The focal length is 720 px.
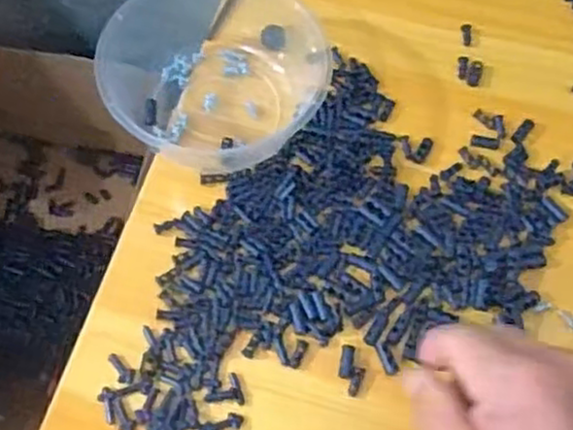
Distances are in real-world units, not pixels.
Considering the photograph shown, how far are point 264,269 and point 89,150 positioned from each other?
0.649 metres

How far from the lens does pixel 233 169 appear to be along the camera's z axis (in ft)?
1.529

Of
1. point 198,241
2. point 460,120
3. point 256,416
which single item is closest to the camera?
point 256,416

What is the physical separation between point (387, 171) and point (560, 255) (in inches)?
4.53

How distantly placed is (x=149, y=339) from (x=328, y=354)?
0.343 feet

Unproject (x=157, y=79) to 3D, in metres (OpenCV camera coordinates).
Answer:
(-0.090, -0.095, 0.497)

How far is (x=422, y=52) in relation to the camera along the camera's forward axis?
0.518 meters

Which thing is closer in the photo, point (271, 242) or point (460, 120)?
point (271, 242)

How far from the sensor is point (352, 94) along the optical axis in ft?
1.631

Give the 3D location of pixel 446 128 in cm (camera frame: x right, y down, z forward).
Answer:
(10.5, -5.7, 49.0)

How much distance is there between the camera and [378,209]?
46.0 centimetres

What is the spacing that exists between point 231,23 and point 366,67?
0.103 metres

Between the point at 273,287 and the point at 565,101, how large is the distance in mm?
238

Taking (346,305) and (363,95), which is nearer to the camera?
(346,305)

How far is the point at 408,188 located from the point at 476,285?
0.074 metres

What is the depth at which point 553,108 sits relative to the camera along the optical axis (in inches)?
19.64

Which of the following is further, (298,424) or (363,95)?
(363,95)

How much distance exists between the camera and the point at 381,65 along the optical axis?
0.510m

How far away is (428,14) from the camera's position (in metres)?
0.535

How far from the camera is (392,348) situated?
1.377 feet

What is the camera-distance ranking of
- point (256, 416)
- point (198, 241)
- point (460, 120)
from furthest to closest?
point (460, 120) → point (198, 241) → point (256, 416)

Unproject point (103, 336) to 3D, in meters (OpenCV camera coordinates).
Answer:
(-0.107, 0.071, 0.417)

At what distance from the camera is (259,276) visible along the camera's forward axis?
436mm
